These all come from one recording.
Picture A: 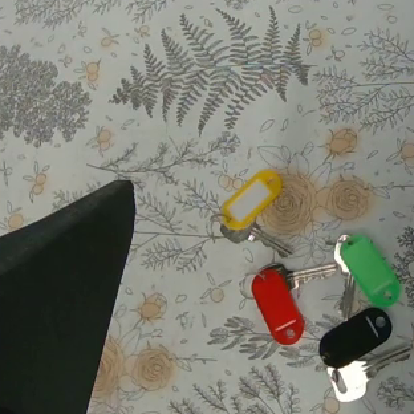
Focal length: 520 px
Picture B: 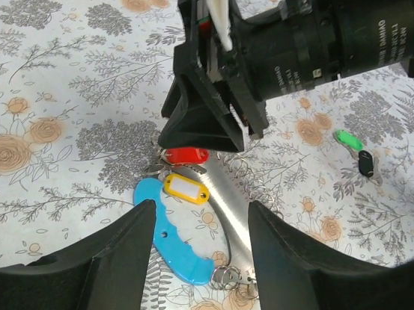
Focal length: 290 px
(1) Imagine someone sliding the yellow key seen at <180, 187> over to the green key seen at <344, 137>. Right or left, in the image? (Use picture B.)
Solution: Right
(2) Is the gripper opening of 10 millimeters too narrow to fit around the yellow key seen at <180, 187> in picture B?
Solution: Yep
